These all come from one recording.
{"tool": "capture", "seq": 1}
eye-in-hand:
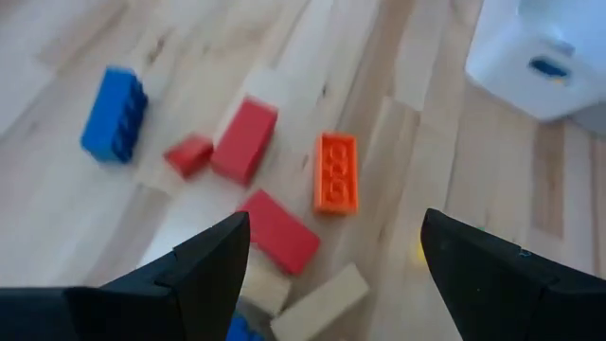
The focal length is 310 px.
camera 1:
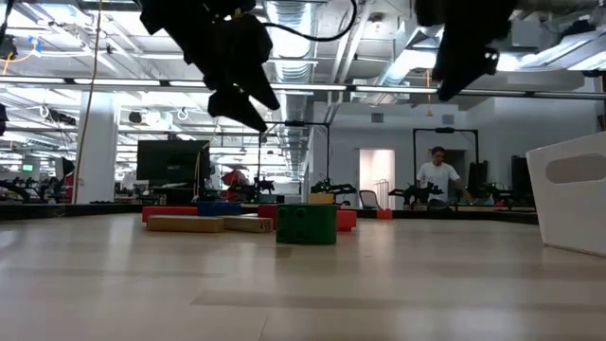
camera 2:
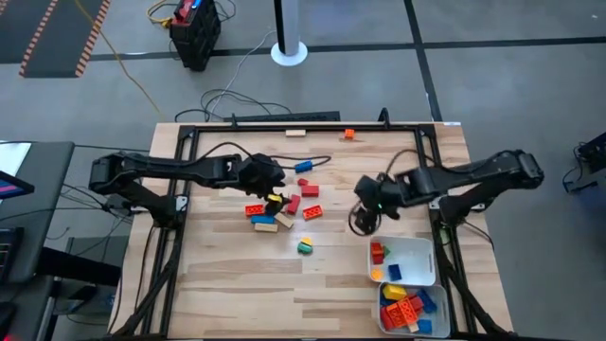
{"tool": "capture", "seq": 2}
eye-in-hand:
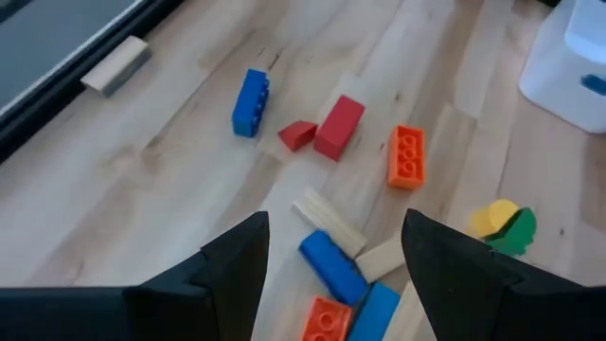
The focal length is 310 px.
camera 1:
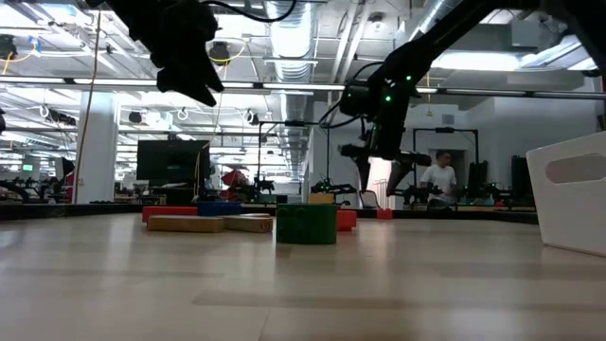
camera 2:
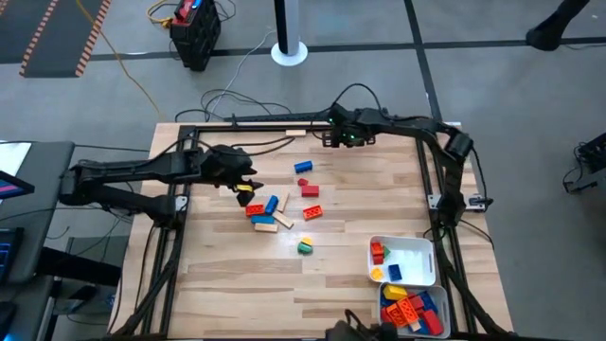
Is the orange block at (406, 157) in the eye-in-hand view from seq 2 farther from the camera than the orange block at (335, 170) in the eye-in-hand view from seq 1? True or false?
true
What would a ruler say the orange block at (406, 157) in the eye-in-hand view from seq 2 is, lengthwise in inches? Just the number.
2.7
